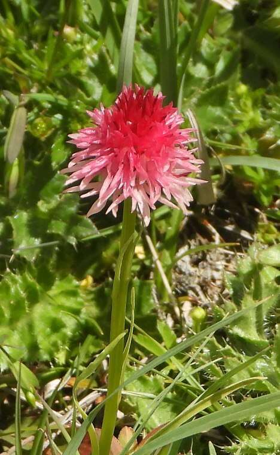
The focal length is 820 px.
Question: What does the narrow green leaf at pixel (202, 406) measure across?
Answer: 0.002 m

Question: how wide the pink floret is?
Answer: 0.023 m

